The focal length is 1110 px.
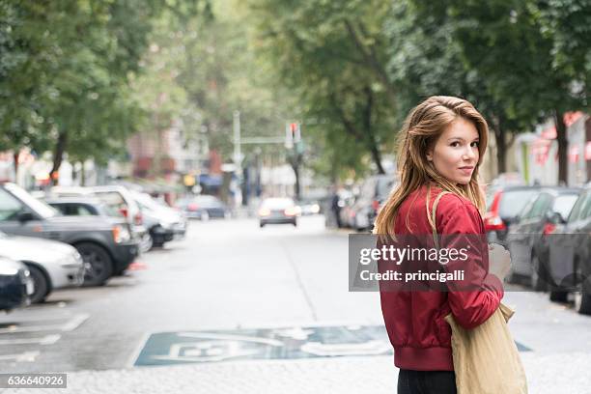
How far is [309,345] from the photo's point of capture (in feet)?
33.1

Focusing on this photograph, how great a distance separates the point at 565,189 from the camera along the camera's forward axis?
15773 millimetres

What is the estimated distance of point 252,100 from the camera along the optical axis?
74250 mm

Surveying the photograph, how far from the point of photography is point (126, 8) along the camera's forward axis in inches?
1065

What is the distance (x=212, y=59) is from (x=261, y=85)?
29.3 m

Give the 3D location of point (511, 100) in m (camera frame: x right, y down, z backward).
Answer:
(4.51, -2.01, -23.11)

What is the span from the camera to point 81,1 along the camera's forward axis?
1527cm

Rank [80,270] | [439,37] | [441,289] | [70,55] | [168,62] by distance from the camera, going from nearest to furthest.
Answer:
1. [441,289]
2. [80,270]
3. [70,55]
4. [439,37]
5. [168,62]

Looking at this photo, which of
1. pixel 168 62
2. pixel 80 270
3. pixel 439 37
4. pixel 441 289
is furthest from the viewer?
pixel 168 62

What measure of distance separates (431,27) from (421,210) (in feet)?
79.3

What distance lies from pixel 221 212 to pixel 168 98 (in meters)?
7.94

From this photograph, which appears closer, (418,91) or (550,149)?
(418,91)

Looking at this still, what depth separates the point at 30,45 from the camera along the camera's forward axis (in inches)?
617

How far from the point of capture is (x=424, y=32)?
27219 millimetres

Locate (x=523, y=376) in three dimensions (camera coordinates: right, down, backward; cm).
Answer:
(67, 52, -324)

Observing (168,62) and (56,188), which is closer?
(56,188)

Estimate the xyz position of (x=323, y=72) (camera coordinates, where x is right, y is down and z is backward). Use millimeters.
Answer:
(977, -4256, -37969)

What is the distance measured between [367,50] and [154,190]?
43575 millimetres

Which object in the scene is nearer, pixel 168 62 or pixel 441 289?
pixel 441 289

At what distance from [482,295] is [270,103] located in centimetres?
7166

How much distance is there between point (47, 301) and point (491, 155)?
3796cm

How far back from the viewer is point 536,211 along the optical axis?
51.2 ft

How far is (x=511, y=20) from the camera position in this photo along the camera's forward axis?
21.7 m
